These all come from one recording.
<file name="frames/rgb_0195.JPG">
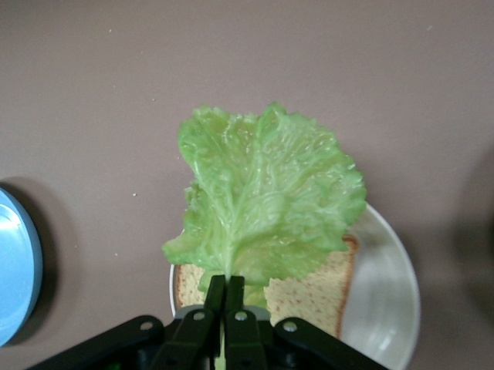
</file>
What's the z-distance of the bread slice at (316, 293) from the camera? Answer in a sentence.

Measured from the camera, the bread slice at (316, 293) is 9.1 inches away.

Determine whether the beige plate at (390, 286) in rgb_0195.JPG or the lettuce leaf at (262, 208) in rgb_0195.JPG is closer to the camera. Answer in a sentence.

Of the beige plate at (390, 286) in rgb_0195.JPG and the lettuce leaf at (262, 208) in rgb_0195.JPG, the one in front from the camera's view is the lettuce leaf.

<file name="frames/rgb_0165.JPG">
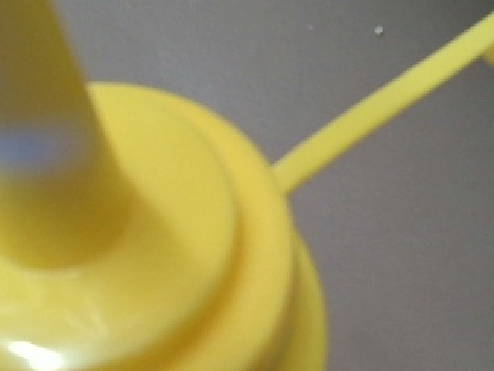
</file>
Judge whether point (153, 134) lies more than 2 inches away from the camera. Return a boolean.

true

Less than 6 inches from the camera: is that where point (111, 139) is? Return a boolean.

true

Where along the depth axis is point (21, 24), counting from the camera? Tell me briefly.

The distance between the lens and point (21, 24) is 2.5 inches.

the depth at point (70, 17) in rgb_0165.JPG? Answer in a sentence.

The camera is separated from point (70, 17) in rgb_0165.JPG by 13.4 inches.

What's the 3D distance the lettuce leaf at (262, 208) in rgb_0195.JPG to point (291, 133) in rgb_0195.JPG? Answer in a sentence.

The actual distance between the lettuce leaf at (262, 208) in rgb_0195.JPG and point (291, 133) in rgb_0195.JPG is close to 1.6 inches.

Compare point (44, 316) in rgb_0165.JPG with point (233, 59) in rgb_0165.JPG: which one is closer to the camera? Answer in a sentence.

Of point (44, 316) in rgb_0165.JPG and point (233, 59) in rgb_0165.JPG, the lower depth value goes to point (44, 316) in rgb_0165.JPG.

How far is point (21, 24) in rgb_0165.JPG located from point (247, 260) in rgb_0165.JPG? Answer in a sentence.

Taking depth into account, point (21, 24) in rgb_0165.JPG and point (247, 260) in rgb_0165.JPG are 1.6 inches apart.

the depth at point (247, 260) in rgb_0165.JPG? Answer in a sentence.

The photo places point (247, 260) in rgb_0165.JPG at a depth of 3.2 inches.

